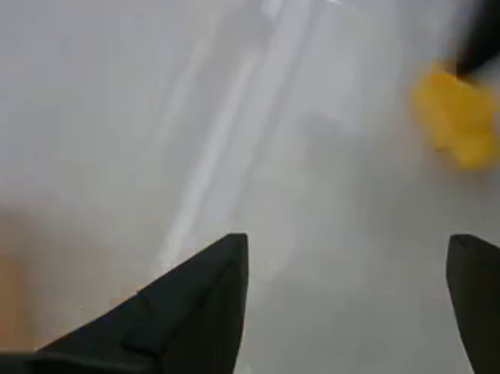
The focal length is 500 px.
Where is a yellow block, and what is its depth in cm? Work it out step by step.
Location: (457, 106)
Edges: (438, 148), (482, 88)
Span in the image = √((482 − 438)² + (148 − 88)²) = 74 px
Real span ≈ 4.5 cm
Depth = focal length × real span ÷ span in the image = 500 × 4.5 ÷ 74 = 30.4 cm
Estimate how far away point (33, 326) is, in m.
0.265
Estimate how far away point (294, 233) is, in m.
0.278
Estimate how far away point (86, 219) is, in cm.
27.9
